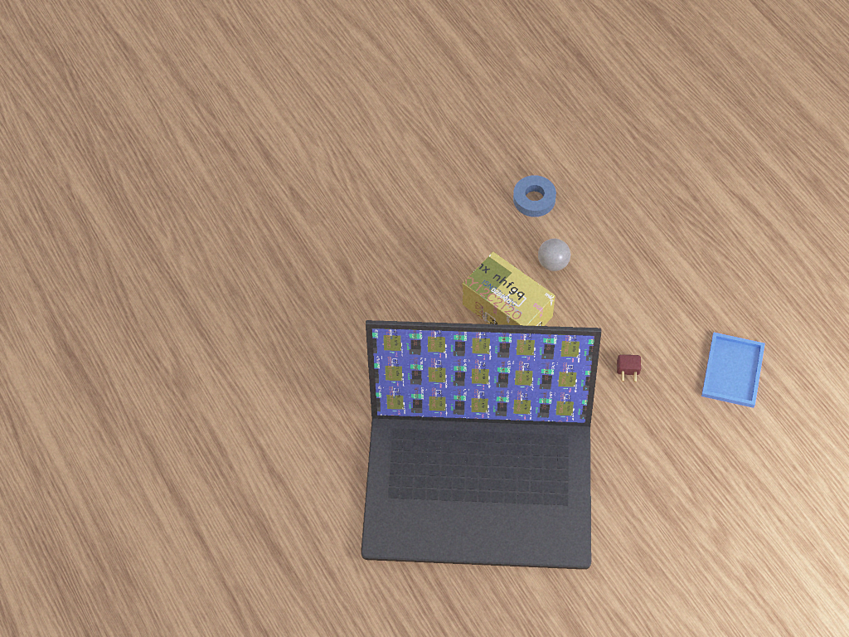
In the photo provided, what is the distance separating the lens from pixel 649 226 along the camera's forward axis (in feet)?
6.84

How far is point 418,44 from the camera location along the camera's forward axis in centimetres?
228.6

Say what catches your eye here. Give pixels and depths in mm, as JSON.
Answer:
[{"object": "box", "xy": [506, 294], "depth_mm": 1951}]

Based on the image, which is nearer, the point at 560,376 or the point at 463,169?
the point at 560,376

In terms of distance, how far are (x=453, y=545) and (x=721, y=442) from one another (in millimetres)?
432

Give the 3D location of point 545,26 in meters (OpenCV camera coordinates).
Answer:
(0.218, -0.527, 2.295)

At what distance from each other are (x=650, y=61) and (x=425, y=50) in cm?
40.0

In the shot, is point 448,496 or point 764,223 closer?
point 448,496

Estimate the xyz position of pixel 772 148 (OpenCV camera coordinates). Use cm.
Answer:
(58.9, -28.7, 215.1)

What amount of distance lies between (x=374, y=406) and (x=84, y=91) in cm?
83.2

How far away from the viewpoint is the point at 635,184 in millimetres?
2125

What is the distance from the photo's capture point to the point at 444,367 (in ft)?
6.02

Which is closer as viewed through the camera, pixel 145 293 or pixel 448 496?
pixel 448 496

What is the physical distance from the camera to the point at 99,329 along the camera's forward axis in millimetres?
2027

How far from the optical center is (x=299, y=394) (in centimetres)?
196.0

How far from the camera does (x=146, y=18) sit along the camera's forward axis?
2.34 m

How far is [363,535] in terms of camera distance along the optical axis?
1836 mm

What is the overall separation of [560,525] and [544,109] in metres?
0.76
